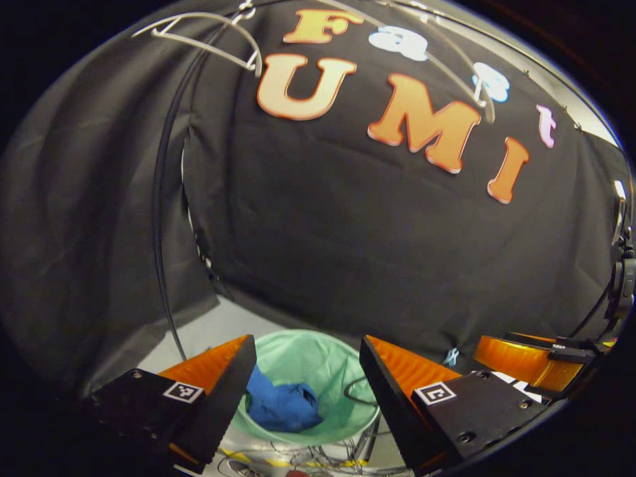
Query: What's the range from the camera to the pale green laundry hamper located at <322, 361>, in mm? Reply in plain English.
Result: 550 millimetres from the camera.
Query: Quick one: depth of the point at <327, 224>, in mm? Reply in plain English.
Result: The depth is 770 millimetres.
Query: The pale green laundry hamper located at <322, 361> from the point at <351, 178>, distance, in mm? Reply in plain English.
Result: Close to 650 millimetres.
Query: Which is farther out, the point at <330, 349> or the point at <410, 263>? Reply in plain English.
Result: The point at <410, 263> lies farther out.
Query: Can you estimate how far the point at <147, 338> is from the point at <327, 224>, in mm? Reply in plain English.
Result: I'd say 927 millimetres.
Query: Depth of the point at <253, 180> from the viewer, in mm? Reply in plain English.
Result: About 757 millimetres from the camera.
